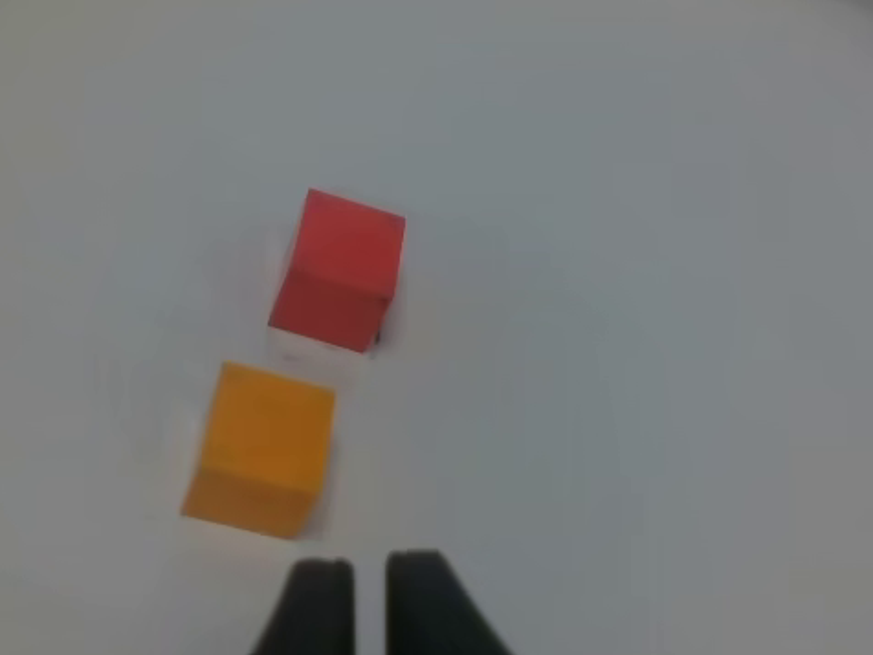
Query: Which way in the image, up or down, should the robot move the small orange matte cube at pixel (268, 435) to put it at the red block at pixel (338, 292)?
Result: Up
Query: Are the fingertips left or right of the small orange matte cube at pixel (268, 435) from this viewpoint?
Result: Right
